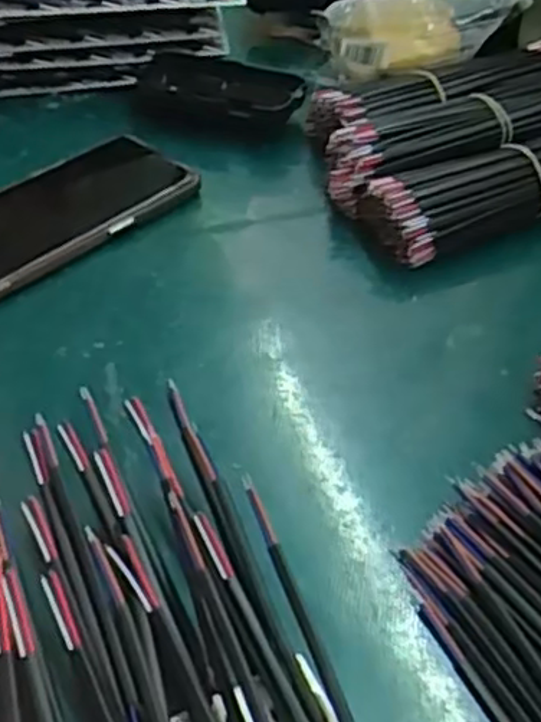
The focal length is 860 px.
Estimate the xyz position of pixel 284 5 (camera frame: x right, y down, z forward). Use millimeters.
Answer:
(10, -264, 629)

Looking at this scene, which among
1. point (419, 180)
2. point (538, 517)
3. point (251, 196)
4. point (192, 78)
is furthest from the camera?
point (192, 78)

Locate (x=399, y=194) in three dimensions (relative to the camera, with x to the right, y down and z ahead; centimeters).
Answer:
(6.7, -8.7, 45.1)

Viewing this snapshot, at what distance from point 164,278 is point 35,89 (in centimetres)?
22.6

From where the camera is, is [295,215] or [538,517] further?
[295,215]

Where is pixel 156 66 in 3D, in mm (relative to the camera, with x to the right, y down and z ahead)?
(-79, -203, 586)

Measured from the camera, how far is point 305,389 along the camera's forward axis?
406 millimetres

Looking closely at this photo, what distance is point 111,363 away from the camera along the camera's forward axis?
1.342 feet

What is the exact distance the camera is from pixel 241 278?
0.461 metres

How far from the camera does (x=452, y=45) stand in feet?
1.795

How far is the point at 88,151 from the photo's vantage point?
0.526m

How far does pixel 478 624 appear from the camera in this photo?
1.040ft

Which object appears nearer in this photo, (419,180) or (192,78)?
(419,180)

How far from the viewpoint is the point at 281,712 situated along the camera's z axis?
293 mm

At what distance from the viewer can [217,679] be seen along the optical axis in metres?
0.300

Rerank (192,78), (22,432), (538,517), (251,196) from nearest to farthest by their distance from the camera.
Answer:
1. (538,517)
2. (22,432)
3. (251,196)
4. (192,78)

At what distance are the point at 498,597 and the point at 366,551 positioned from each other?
0.052 metres

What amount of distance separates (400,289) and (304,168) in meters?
0.121

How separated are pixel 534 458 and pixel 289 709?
13.8 cm

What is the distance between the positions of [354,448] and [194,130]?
0.273m

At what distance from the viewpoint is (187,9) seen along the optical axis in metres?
0.573

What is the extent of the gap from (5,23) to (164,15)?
106 millimetres

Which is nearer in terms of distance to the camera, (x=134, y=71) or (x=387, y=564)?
(x=387, y=564)
